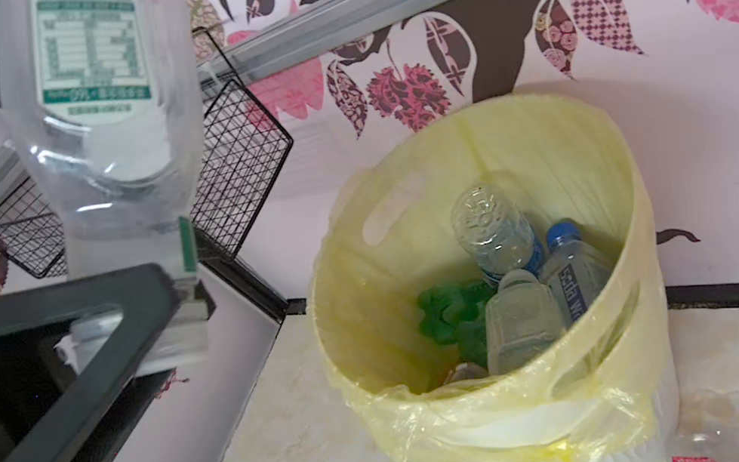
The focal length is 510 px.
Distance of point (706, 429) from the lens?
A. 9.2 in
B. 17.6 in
B.
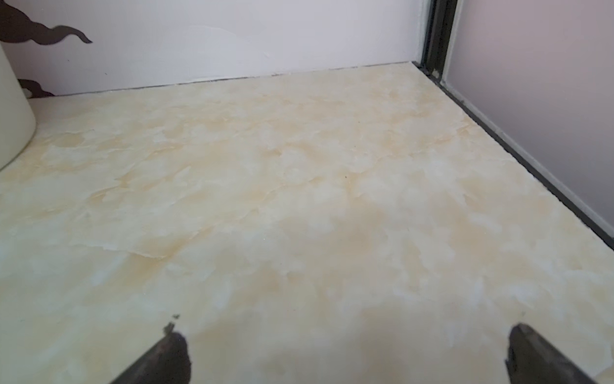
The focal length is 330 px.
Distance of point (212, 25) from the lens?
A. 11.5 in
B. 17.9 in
B.
